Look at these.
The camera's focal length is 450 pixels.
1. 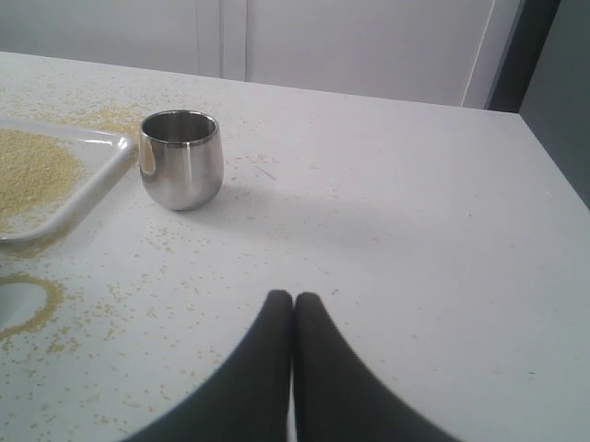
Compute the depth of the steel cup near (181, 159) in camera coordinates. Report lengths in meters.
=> 0.386
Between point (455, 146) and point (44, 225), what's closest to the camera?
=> point (44, 225)
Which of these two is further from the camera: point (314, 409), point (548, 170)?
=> point (548, 170)
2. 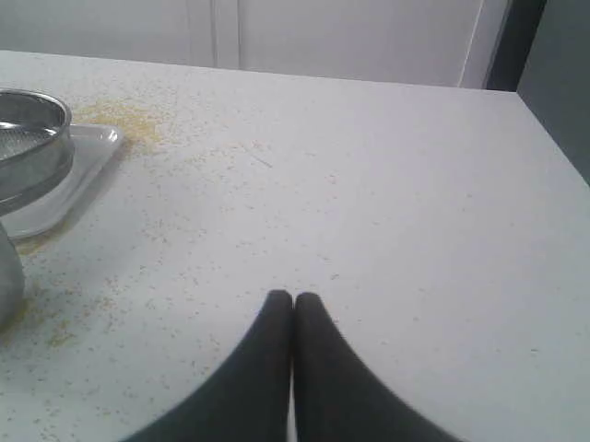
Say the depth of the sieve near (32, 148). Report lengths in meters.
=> 0.389
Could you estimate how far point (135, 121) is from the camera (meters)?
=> 0.565
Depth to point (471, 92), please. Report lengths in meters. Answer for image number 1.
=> 1.006
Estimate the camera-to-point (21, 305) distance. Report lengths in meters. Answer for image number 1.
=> 0.330
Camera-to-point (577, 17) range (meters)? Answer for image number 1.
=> 0.821
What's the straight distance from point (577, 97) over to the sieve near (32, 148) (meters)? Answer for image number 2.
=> 0.759
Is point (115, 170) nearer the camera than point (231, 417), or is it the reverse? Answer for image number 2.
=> point (231, 417)
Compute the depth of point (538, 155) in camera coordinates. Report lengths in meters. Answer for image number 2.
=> 0.527
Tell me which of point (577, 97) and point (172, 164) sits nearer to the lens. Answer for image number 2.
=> point (172, 164)
